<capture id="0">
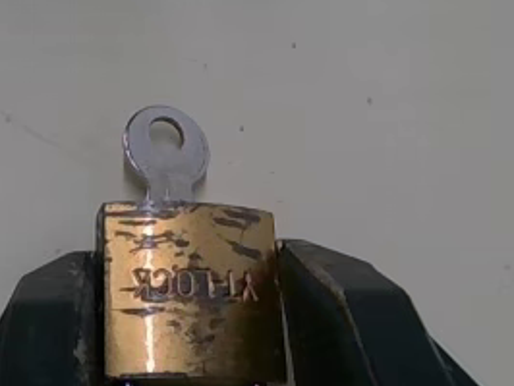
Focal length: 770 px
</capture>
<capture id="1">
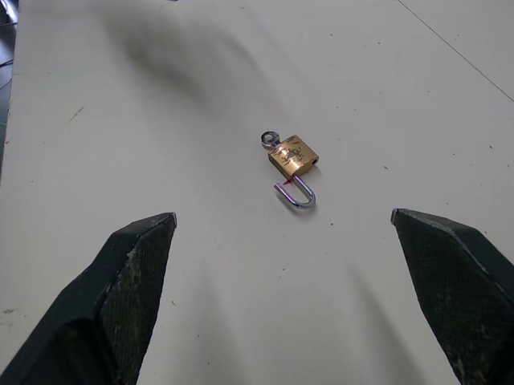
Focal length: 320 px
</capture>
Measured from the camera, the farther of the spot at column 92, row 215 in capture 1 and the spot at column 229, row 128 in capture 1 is the spot at column 229, row 128 in capture 1.
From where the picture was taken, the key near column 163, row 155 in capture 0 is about 111 mm away.
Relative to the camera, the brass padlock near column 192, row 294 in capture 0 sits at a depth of 96 mm.
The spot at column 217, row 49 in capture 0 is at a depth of 125 mm.
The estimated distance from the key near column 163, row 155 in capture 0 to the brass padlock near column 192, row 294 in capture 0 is 24 mm.
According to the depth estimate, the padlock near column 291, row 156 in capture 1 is 201 mm from the camera.
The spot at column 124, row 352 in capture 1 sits 66 mm from the camera.
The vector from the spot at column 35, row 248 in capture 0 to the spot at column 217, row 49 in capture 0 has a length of 45 mm.
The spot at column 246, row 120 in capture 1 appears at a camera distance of 229 mm.
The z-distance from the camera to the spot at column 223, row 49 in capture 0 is 125 mm.
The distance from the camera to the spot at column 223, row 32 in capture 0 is 126 mm.
